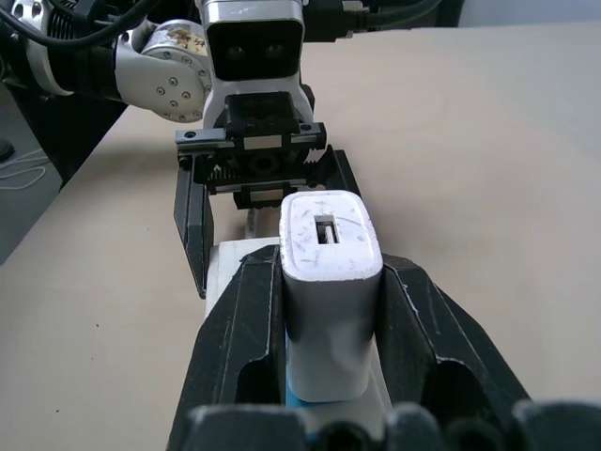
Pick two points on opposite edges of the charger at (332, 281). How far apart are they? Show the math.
True size ≈ 5.7 cm
Opposite edges: (328, 191), (338, 401)
Size in pixels = √((338 - 328)² + (401 - 191)²) = 210 px
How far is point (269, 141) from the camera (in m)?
0.179
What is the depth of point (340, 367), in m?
0.093
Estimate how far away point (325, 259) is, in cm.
8.0
